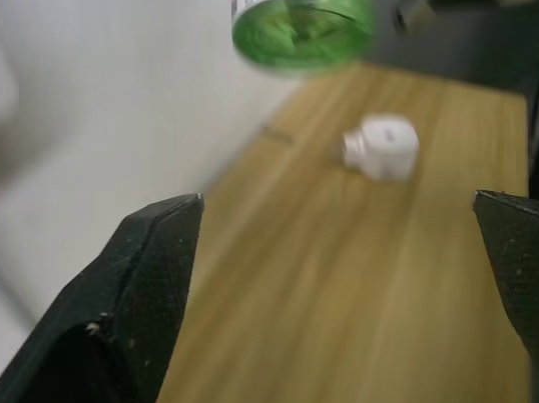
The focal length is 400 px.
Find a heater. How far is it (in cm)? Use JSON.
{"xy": [383, 147], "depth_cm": 40.6}
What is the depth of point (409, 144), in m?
0.407
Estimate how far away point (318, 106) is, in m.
0.534
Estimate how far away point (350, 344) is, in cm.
29.0
